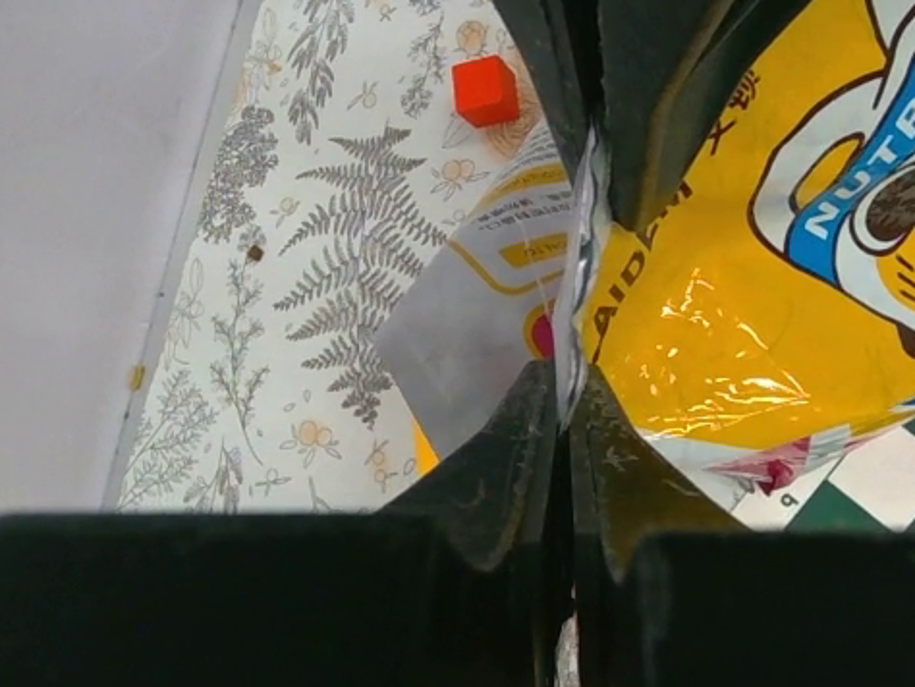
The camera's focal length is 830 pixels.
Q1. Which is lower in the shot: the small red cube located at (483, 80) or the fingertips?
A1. the fingertips

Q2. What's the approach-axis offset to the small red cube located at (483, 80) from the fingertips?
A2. 25.2 cm

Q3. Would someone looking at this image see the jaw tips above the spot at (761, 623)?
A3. yes

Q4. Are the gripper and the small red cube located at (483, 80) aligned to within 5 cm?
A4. no

